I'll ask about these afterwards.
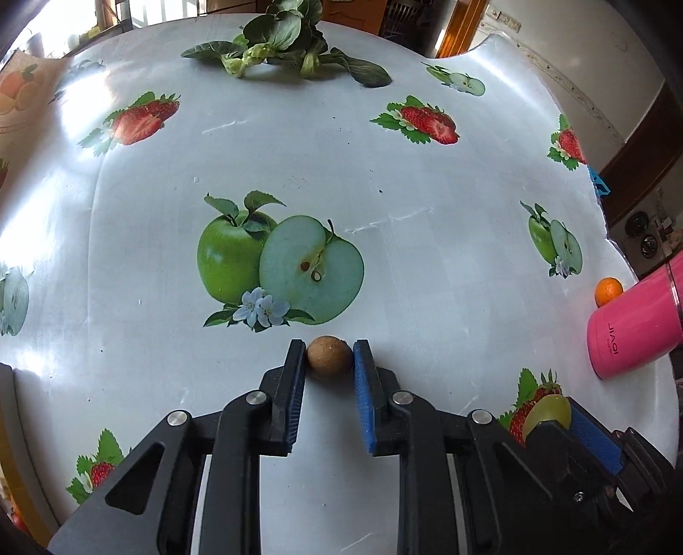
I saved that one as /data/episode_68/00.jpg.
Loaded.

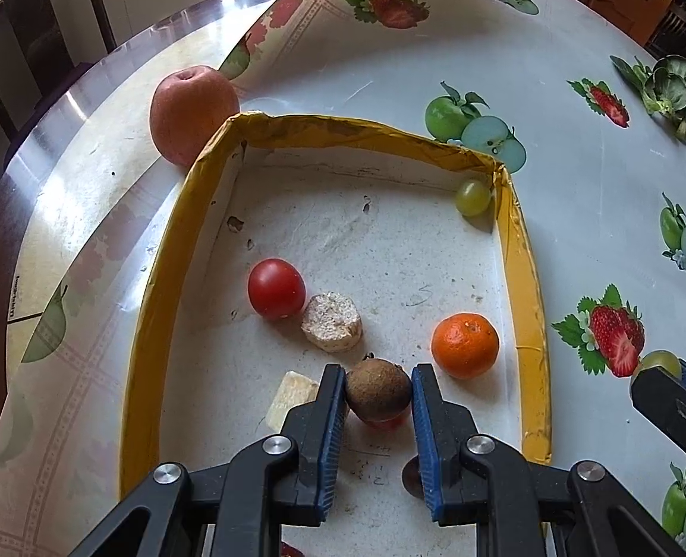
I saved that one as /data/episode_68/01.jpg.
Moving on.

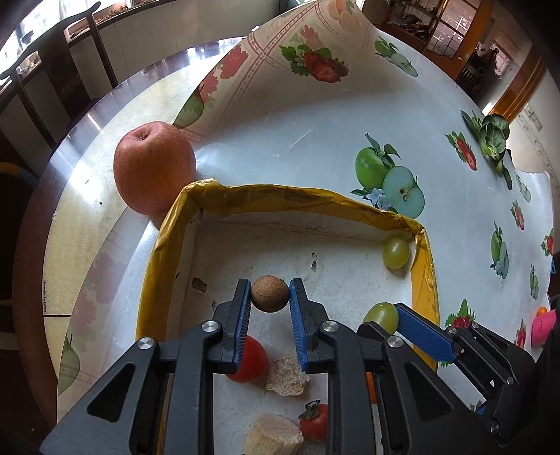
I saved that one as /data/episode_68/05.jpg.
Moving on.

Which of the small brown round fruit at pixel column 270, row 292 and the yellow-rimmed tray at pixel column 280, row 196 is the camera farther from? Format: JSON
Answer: {"result": "yellow-rimmed tray"}
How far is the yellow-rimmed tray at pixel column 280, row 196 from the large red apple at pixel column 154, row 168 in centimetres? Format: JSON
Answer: {"result_cm": 8.6}
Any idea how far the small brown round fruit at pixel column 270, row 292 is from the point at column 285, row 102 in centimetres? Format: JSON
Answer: {"result_cm": 19.6}
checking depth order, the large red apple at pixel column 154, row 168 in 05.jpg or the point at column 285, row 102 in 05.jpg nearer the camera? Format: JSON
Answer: {"result": "large red apple at pixel column 154, row 168 in 05.jpg"}
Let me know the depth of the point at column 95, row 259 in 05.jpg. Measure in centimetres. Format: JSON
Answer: {"result_cm": 13.2}
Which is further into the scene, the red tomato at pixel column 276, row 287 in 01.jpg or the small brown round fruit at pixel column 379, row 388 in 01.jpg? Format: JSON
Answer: {"result": "red tomato"}
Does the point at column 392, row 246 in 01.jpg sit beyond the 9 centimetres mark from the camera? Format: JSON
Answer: {"result": true}
